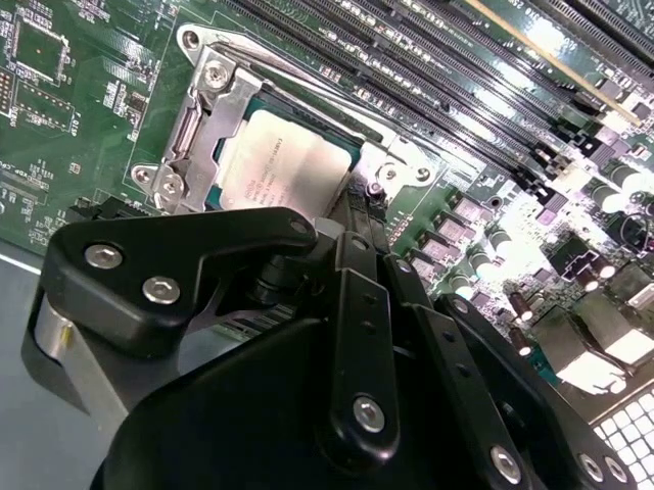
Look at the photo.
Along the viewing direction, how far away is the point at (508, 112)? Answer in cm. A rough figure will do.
~14 centimetres

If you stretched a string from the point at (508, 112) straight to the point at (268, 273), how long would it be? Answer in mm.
~100 millimetres

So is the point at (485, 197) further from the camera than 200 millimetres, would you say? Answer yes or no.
no

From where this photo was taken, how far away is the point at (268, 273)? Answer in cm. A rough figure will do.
~11 centimetres

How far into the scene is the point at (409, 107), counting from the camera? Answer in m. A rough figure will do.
~0.14 metres

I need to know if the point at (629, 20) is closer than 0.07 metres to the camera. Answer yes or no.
no

